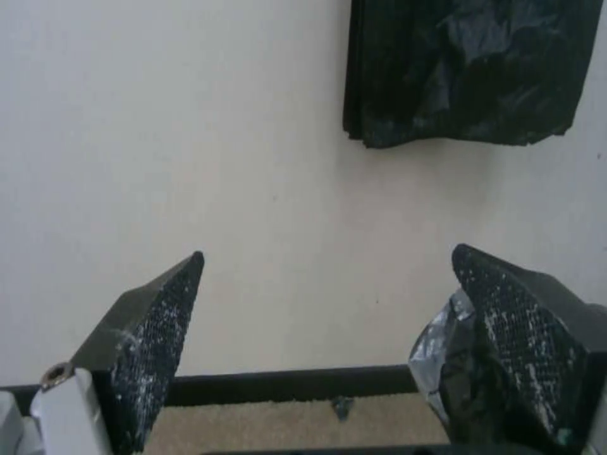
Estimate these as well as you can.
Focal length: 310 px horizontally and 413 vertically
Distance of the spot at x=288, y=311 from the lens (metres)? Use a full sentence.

Relative to the camera, the spot at x=288, y=311 sits at a depth of 0.58 metres.

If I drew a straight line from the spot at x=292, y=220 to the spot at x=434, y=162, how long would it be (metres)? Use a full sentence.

Measured in 3D, the distance from the spot at x=292, y=220 to the spot at x=434, y=162 is 0.24 metres.

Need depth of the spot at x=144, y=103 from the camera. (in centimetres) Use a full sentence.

The distance between the lens and the spot at x=144, y=103 is 43 centimetres.

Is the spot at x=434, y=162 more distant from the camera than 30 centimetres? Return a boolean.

True

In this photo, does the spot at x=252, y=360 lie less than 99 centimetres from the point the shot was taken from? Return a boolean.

True

